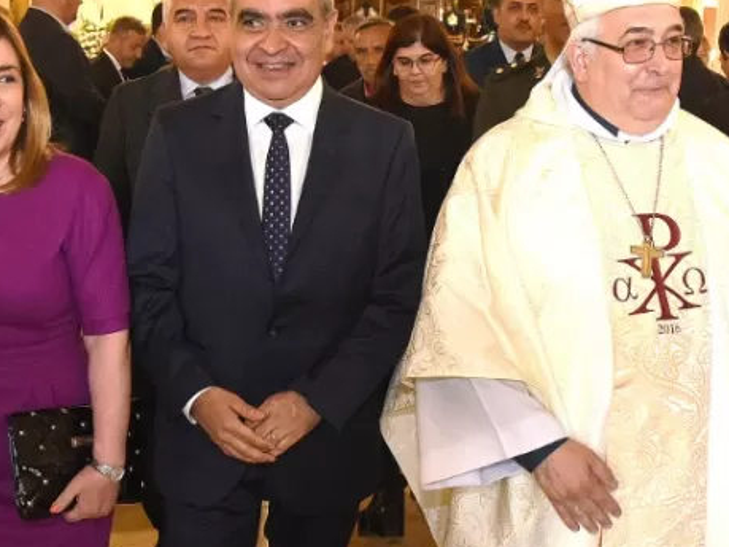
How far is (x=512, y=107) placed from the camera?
4.69m

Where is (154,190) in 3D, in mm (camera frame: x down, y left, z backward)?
(-168, 423, -2654)

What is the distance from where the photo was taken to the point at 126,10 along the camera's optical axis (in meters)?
16.8

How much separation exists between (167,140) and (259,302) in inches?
15.0

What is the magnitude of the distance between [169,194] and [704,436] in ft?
3.80

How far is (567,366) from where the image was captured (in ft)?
7.96

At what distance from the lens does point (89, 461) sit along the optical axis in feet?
8.51

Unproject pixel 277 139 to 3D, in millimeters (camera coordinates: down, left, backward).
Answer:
(-273, 178, -2681)

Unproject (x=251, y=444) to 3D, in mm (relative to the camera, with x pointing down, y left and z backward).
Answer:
(325, 214, -2494)

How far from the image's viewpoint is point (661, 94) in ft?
8.08

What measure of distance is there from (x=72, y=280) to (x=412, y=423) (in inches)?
29.1

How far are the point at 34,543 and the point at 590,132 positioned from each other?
1.35 metres

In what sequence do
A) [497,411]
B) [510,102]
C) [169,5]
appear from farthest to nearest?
[510,102] > [169,5] > [497,411]

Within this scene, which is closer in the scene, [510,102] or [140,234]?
[140,234]

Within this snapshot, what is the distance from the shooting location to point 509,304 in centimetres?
244

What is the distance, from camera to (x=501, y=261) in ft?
8.04

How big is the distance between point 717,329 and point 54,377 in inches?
50.7

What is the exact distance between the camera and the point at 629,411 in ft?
8.14

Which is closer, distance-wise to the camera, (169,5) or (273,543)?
(273,543)

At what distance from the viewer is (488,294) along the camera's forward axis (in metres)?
2.46

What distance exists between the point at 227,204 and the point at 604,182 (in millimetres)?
744

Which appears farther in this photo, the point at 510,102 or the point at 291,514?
the point at 510,102

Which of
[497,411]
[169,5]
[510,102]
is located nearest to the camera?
[497,411]
